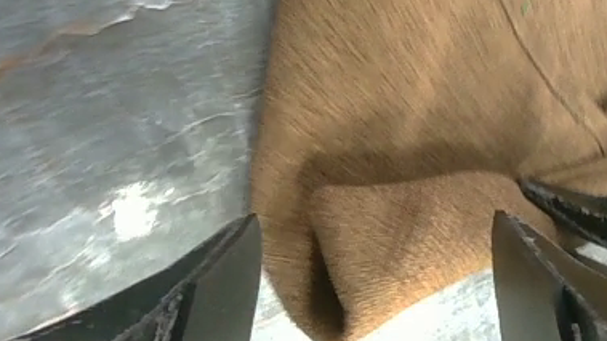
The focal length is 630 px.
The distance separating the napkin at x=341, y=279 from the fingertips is 0.031 metres.
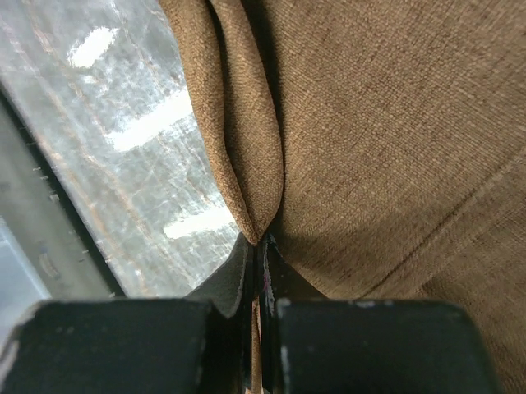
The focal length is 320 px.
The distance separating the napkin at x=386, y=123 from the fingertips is 0.076 metres.
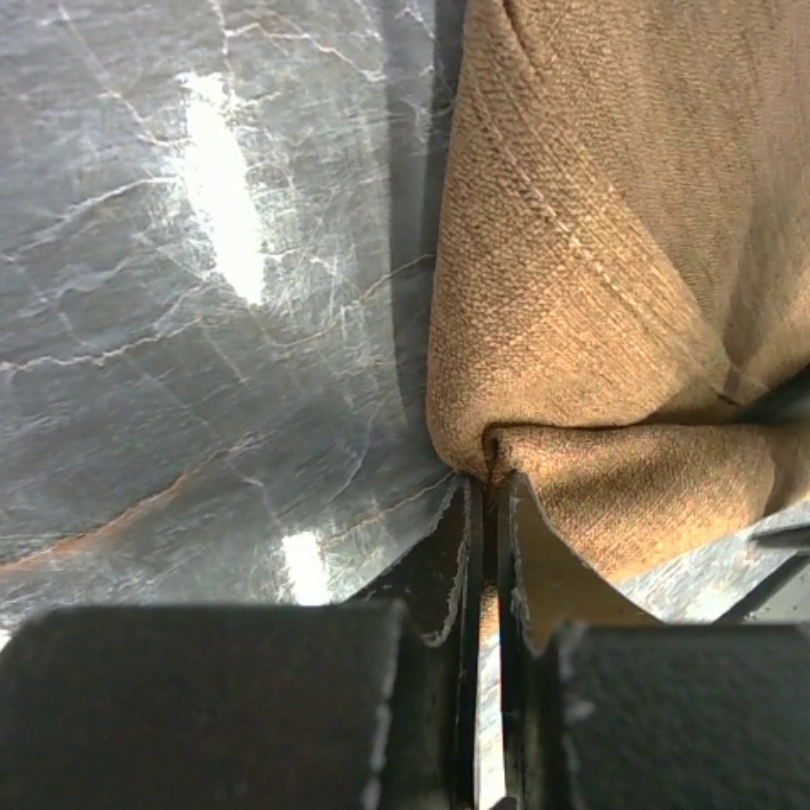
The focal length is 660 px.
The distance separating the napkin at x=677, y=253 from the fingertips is 0.077 metres.
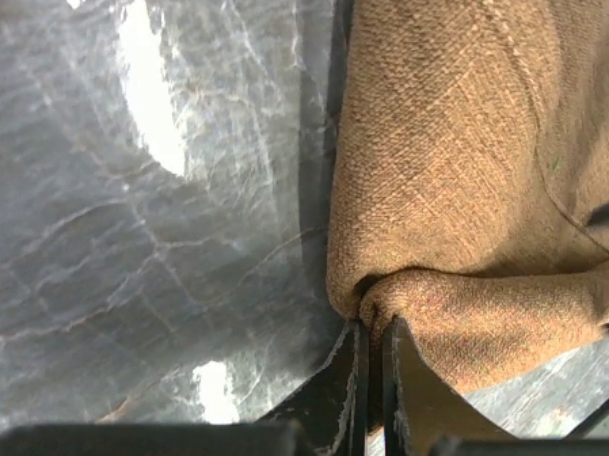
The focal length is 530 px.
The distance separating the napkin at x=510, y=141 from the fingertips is 0.065 metres.
